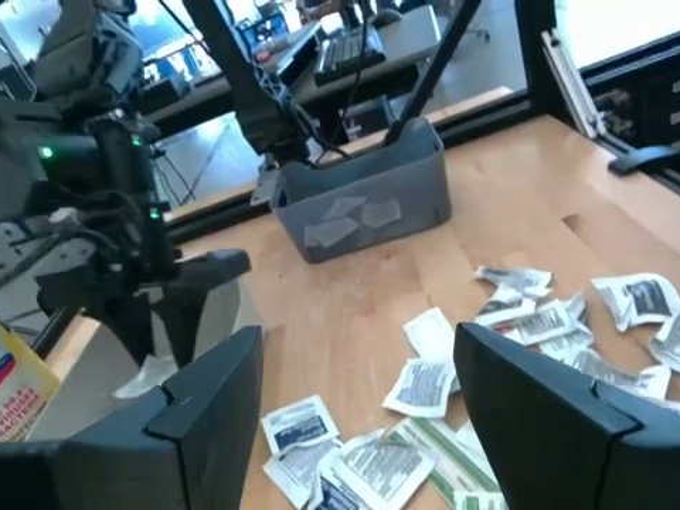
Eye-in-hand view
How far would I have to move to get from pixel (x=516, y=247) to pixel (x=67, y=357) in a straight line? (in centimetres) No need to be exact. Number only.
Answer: 53
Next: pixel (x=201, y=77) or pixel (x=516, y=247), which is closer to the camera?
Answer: pixel (x=516, y=247)
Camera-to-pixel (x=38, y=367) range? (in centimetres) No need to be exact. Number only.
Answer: 38
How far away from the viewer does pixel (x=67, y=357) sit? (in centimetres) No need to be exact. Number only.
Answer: 54
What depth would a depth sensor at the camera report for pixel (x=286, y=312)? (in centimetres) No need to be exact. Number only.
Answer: 47
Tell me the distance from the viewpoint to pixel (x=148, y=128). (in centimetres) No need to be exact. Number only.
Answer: 37
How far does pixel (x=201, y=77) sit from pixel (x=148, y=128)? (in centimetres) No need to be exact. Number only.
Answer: 83
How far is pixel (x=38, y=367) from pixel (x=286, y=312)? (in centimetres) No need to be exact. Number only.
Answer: 23
